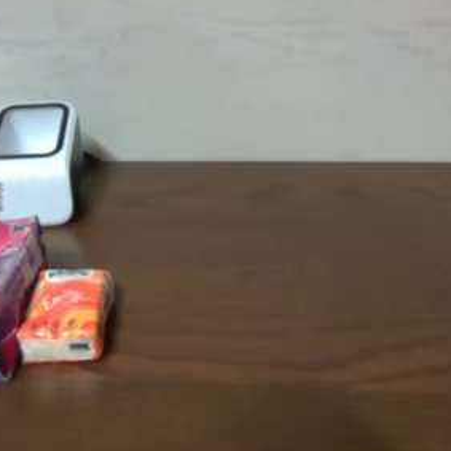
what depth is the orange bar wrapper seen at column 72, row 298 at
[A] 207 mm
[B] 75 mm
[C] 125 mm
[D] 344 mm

[D]

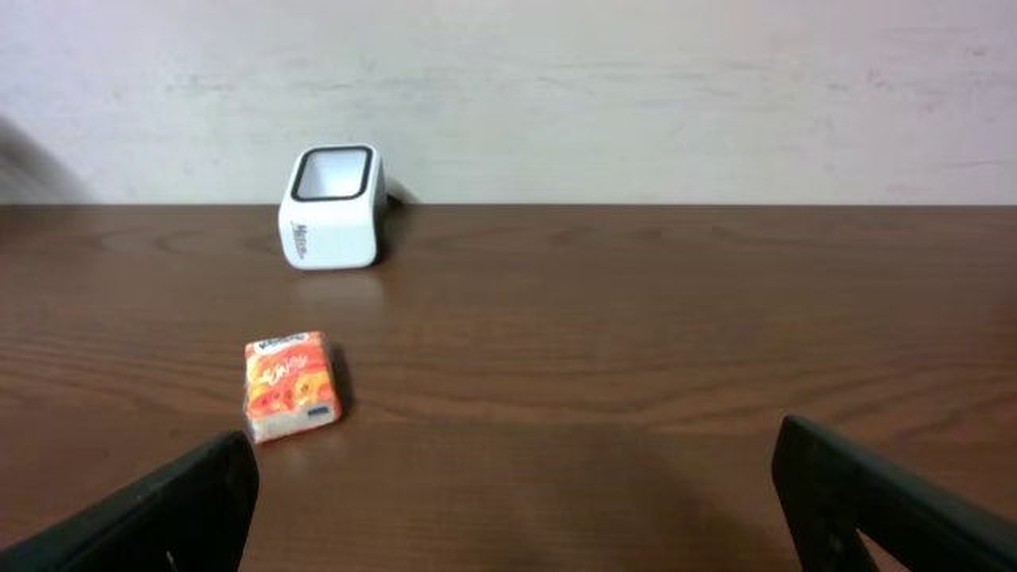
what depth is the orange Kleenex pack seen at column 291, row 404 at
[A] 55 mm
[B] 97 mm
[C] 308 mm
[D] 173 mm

[C]

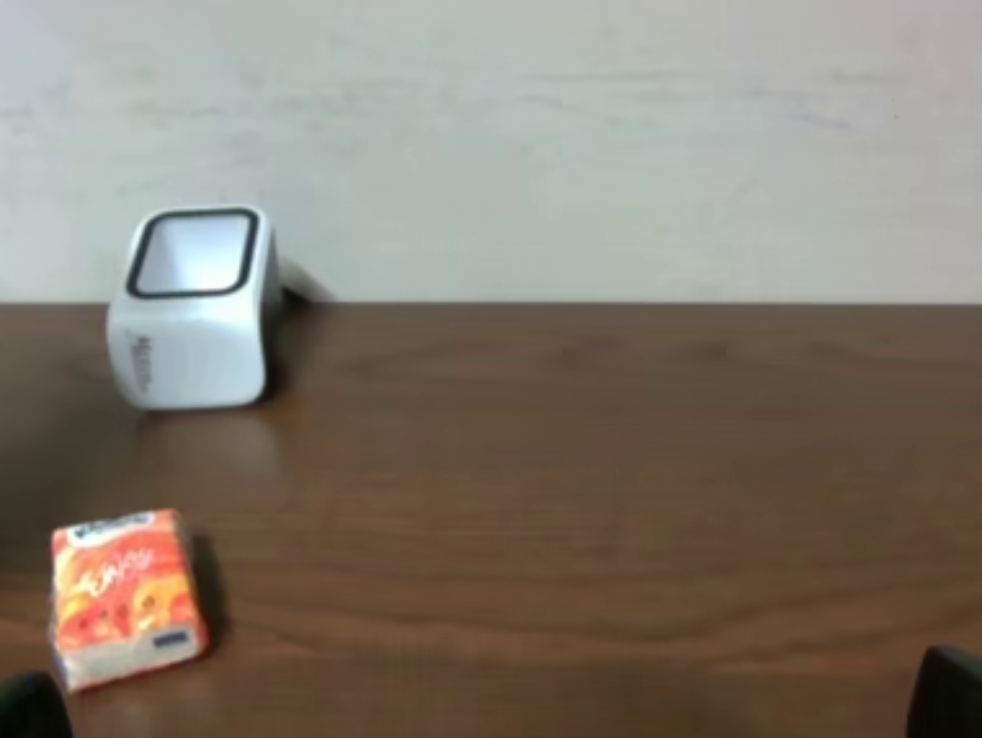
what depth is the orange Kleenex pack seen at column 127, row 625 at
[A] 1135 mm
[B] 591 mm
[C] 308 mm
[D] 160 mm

[C]

